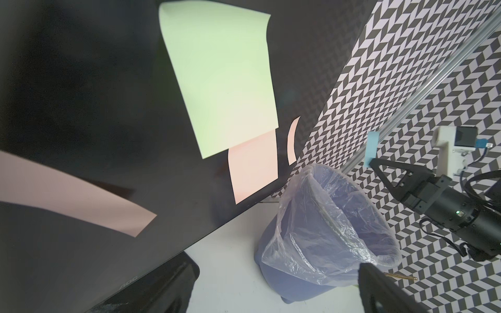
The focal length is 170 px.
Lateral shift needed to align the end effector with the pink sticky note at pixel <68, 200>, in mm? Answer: 99 left
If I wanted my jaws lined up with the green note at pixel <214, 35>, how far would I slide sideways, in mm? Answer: 26 left
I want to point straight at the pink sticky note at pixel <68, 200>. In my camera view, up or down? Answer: up
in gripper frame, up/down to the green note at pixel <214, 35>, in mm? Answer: 104 up
